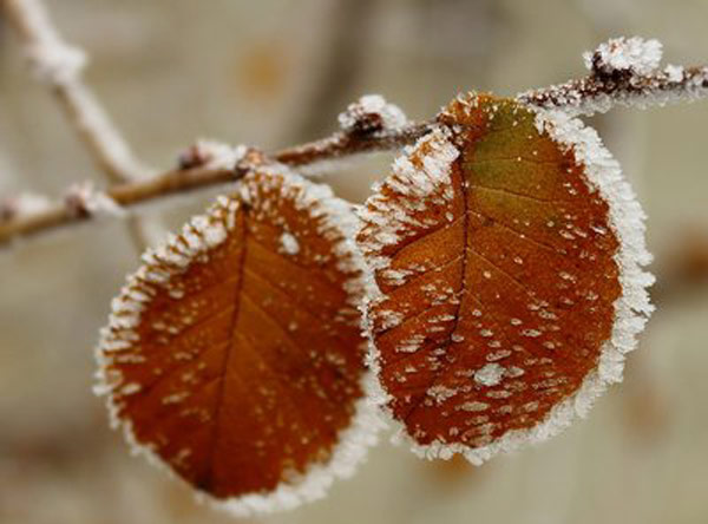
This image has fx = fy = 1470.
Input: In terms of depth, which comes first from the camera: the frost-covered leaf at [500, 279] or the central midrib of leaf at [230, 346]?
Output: Looks like the frost-covered leaf.
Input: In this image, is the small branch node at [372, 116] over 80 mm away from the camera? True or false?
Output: true
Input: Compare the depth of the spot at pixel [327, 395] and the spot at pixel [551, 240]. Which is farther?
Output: The more distant is the spot at pixel [327, 395].
